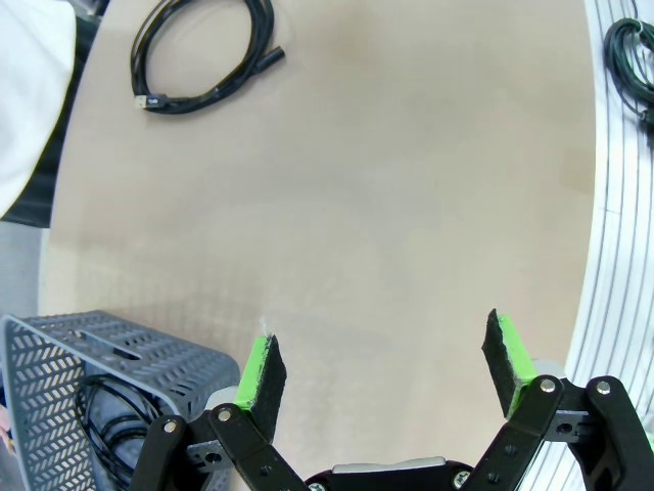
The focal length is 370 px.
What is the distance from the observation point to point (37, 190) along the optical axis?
389mm

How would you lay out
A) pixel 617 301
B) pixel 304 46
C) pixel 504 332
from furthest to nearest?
pixel 617 301 → pixel 304 46 → pixel 504 332

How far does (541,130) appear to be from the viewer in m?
0.291

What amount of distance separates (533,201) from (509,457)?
0.285m

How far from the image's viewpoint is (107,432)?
361 mm

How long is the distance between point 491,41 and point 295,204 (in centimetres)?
24.8

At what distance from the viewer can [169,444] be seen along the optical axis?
0.083 m

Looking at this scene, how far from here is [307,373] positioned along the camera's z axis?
12.89 inches

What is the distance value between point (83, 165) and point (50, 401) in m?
0.277

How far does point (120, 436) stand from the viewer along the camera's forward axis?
0.352 meters

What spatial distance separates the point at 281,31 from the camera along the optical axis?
326mm

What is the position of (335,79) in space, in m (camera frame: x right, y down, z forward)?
(0.007, -0.159, 0.319)

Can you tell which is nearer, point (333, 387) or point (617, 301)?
point (333, 387)

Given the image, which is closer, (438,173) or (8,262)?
(438,173)

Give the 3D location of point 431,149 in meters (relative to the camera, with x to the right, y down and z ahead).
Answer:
(0.090, -0.088, 0.308)

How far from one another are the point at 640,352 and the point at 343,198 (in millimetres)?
501

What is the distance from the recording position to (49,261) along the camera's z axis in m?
0.378
